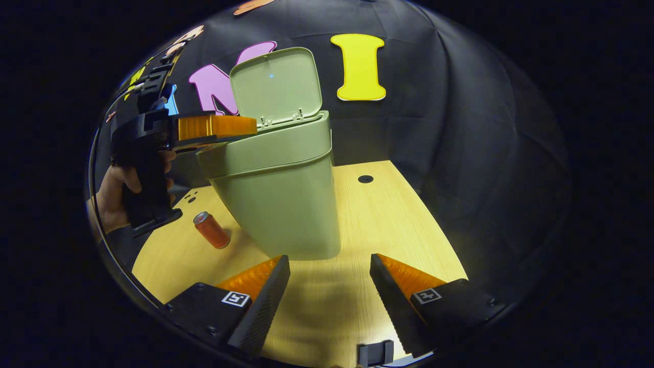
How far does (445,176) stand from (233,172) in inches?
26.88

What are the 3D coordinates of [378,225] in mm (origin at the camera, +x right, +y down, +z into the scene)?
(124, 98, 374)

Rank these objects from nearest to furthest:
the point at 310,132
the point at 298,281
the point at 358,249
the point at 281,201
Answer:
the point at 310,132 → the point at 281,201 → the point at 298,281 → the point at 358,249

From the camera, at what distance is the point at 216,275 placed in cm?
28.6

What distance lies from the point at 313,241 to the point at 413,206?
0.297 meters

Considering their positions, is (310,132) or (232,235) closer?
(310,132)

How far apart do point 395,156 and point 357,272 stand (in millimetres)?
523

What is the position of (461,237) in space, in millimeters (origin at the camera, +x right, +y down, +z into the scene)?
(561, 226, 481)

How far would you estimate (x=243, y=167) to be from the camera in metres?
0.181

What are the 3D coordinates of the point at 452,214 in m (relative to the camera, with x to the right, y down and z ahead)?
(0.518, 0.118, 0.521)

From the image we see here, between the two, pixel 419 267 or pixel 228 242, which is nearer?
pixel 419 267

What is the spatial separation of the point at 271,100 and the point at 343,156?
38.2 centimetres

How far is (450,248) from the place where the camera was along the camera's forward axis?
0.861ft

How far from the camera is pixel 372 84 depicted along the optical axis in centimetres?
39.6

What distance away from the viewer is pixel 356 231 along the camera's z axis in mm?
370

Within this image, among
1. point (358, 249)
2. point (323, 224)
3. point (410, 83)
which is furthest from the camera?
point (410, 83)

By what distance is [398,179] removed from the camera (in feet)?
1.751

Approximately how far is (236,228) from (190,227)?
0.263m

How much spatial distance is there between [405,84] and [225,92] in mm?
599

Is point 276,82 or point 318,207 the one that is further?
point 276,82

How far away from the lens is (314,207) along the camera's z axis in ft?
0.735

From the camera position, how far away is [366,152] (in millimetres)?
602

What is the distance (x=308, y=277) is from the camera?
28.2cm
